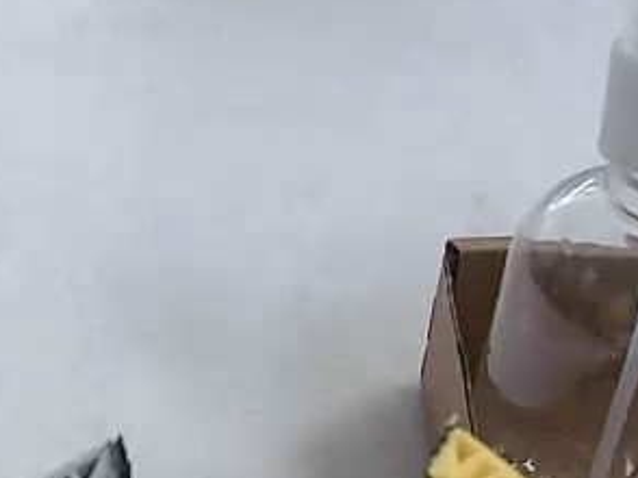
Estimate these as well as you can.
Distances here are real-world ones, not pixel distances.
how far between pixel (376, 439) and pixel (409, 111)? about 13.7 centimetres
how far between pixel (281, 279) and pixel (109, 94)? about 10.7 centimetres
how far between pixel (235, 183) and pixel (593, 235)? about 16.1 centimetres
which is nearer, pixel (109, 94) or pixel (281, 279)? pixel (281, 279)
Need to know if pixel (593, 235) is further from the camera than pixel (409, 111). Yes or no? no
